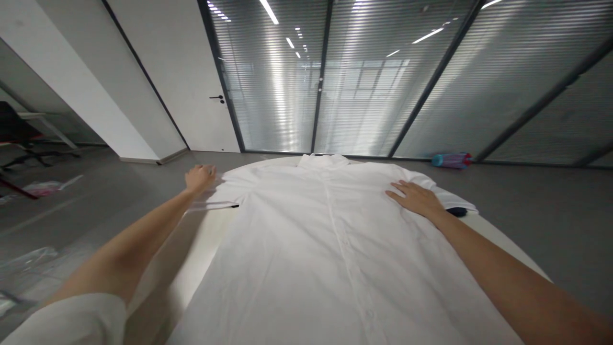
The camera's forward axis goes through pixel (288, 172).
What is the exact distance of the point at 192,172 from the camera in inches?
18.60

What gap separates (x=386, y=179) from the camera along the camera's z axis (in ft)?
1.646

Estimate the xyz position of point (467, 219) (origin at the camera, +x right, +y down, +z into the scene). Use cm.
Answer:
(44.5, 15.4, 37.7)

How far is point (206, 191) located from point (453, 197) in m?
0.720

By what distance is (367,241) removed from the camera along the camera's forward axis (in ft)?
1.010

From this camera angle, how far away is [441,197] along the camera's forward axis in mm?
417

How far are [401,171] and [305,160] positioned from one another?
0.327 meters

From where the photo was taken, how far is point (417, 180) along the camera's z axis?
485 millimetres

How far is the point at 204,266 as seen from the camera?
27.1cm

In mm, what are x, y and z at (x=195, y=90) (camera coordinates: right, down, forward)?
(-1111, -1304, 1815)

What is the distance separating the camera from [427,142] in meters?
2.016

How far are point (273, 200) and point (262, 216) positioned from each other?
68 mm

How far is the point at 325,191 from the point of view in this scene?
44.9cm

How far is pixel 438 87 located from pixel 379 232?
112.01 inches

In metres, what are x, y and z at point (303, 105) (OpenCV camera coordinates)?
(0.480, -2.834, 4.824)

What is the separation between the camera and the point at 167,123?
217.1 centimetres
